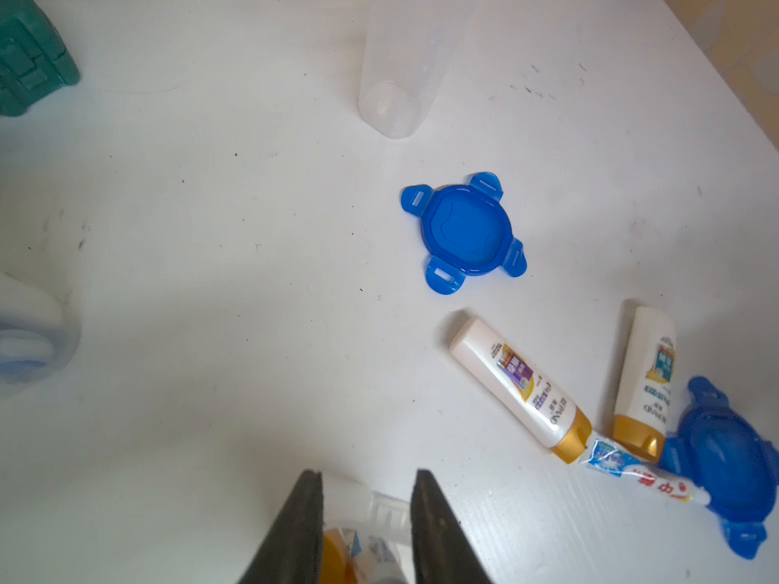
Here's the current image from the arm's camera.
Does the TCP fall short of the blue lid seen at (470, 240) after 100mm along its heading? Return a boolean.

True

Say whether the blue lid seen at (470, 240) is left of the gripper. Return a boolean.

False

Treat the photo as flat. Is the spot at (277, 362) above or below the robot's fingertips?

Above

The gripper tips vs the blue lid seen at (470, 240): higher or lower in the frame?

Lower

